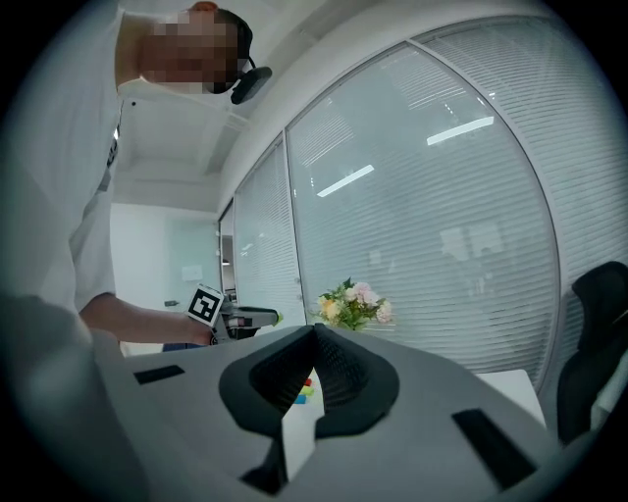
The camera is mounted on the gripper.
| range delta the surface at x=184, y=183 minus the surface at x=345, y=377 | 1.93 meters. |
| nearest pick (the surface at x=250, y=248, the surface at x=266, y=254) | The surface at x=266, y=254. |
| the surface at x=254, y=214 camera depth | 1.26 meters. |
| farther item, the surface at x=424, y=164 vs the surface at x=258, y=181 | The surface at x=258, y=181. |
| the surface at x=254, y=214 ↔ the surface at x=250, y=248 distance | 0.31 meters. |
